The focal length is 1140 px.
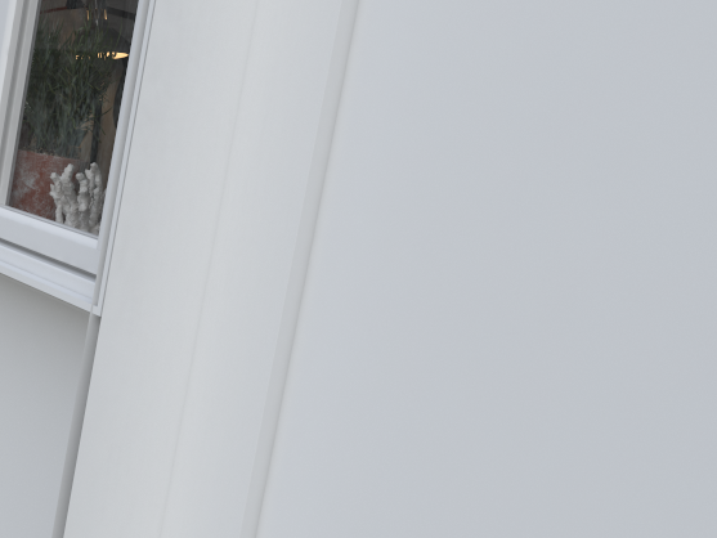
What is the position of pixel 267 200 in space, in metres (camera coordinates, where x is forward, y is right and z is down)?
(1.40, -0.11, -0.08)

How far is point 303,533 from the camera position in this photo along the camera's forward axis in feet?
4.38

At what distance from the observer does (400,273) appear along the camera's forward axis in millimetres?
1257

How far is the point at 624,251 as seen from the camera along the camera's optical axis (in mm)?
1055

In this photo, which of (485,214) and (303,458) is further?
(303,458)

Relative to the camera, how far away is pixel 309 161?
1345mm

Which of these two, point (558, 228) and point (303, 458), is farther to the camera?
point (303, 458)

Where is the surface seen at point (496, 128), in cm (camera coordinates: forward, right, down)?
(118, 14, -14)

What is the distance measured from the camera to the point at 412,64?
4.18ft

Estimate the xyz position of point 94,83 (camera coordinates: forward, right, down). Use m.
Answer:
(1.56, -0.36, -0.26)

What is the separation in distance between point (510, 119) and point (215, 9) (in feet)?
1.44

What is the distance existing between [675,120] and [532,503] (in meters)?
0.38

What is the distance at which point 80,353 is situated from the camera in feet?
5.72

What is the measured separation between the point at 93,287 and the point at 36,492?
53cm

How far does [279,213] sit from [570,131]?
402mm

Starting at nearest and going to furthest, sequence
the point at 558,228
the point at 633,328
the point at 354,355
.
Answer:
the point at 633,328
the point at 558,228
the point at 354,355

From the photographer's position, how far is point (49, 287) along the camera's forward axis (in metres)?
1.48

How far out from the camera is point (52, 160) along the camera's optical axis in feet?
5.34

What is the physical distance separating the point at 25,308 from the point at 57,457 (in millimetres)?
277

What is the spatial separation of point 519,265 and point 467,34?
26 centimetres

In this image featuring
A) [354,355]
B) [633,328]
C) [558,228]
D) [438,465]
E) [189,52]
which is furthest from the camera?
[189,52]

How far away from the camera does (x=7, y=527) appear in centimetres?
187

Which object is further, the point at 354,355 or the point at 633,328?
the point at 354,355
